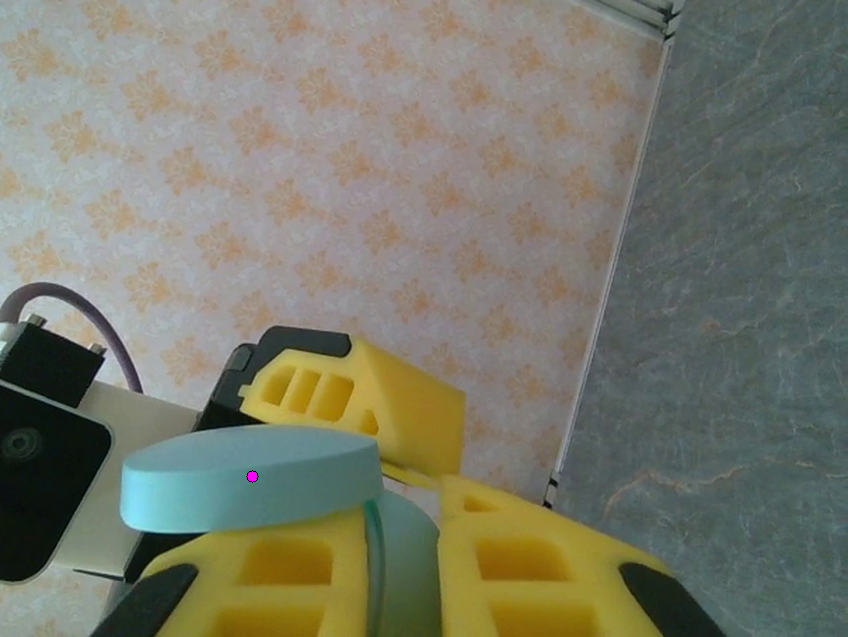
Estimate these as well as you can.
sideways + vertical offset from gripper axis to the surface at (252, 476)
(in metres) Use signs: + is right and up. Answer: [-0.020, 0.020]
